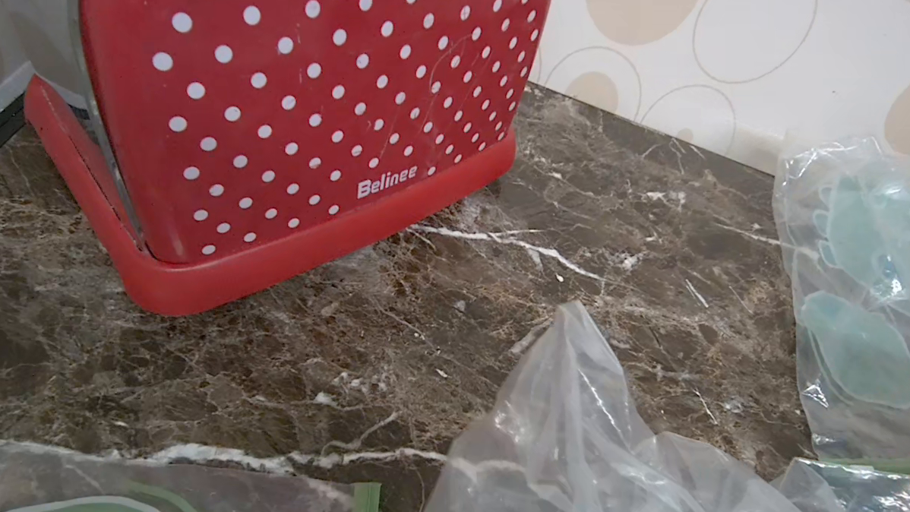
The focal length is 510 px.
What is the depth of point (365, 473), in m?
0.265
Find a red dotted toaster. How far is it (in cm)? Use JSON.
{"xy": [312, 44], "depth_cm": 20.8}
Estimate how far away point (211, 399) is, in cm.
26.4
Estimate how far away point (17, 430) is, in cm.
23.3
